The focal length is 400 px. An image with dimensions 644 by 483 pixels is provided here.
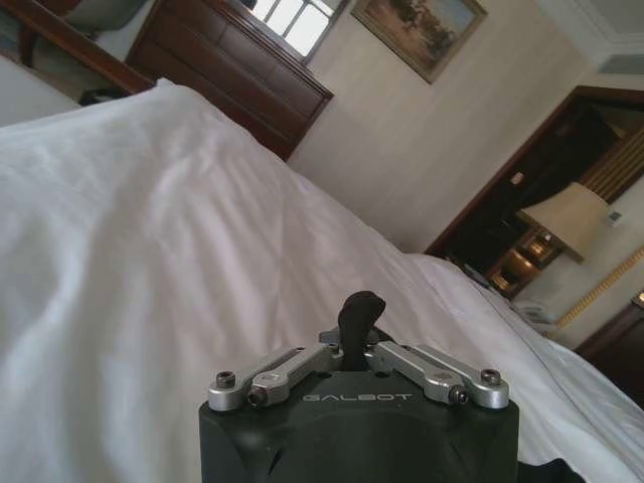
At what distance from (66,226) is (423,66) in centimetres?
310.0

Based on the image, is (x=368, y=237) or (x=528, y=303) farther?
(x=528, y=303)

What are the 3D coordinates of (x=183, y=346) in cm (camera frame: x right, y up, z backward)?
(-12.8, -9.1, -36.0)

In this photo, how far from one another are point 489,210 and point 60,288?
3.538 meters

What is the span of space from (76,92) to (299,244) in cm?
231.7

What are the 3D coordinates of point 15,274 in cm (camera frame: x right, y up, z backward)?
(-23.7, -2.1, -30.2)

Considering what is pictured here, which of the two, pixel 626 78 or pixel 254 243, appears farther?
pixel 626 78

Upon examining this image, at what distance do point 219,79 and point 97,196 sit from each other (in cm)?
228.0

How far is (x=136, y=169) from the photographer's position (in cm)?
58.0

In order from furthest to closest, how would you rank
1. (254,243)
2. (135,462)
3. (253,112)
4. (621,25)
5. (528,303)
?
(621,25), (253,112), (528,303), (254,243), (135,462)

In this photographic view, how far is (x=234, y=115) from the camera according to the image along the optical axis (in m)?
2.571

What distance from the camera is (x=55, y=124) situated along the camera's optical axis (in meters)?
0.592

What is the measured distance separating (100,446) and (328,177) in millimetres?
3122

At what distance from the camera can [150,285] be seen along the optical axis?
0.399 metres

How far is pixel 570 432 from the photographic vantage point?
2.626ft

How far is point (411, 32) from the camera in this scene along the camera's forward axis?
2.877 metres

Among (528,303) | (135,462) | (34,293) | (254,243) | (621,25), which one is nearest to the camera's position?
(135,462)

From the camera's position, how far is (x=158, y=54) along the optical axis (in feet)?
7.818

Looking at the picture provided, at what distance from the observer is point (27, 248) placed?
33.1cm

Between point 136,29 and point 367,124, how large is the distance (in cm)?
175.5

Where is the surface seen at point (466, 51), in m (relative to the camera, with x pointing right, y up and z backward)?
(1.077, 1.479, -2.981)

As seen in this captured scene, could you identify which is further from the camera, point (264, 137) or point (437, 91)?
point (437, 91)

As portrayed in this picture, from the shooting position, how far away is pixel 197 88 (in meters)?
2.484
